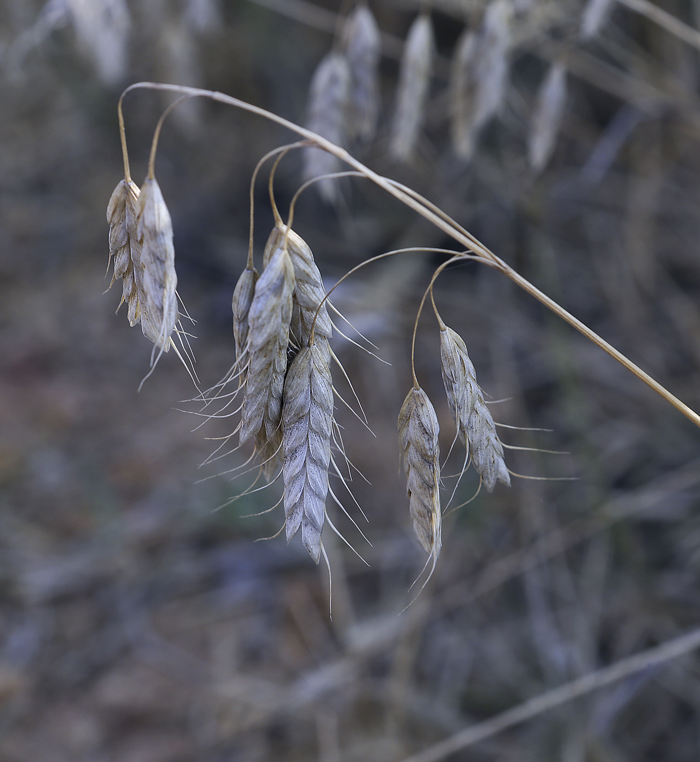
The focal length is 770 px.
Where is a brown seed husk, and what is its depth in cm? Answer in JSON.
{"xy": [307, 443], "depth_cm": 8.4}
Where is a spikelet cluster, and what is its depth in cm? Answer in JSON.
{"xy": [422, 467], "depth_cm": 8.6}
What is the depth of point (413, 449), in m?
0.088
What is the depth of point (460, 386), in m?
0.086
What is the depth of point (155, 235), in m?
0.080
